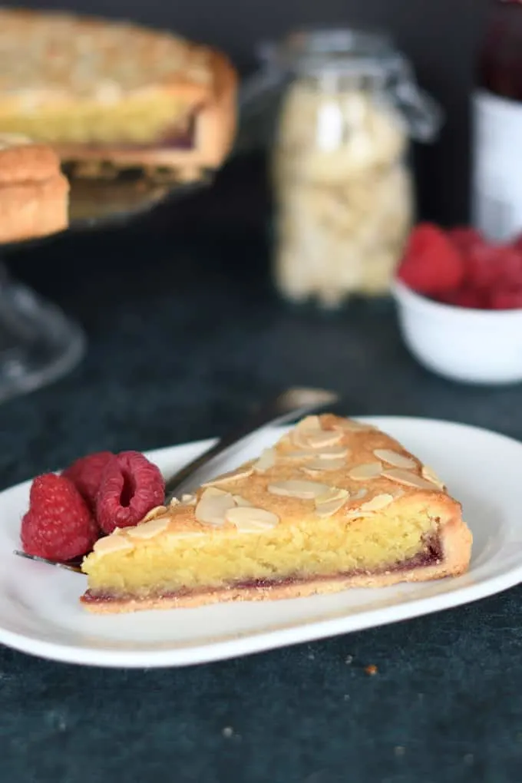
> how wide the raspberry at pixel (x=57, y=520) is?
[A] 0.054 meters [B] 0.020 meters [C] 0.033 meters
B
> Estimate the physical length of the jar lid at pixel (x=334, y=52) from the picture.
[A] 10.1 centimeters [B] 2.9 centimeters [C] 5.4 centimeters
C
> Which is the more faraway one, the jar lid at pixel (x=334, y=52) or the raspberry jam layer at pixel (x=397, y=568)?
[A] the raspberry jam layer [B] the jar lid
B
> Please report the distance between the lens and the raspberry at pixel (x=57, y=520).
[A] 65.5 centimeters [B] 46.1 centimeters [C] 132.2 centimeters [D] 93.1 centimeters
B
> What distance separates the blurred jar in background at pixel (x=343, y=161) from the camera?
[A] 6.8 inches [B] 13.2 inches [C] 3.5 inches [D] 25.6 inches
D
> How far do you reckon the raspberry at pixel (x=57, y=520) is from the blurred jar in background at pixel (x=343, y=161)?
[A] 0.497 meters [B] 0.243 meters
B
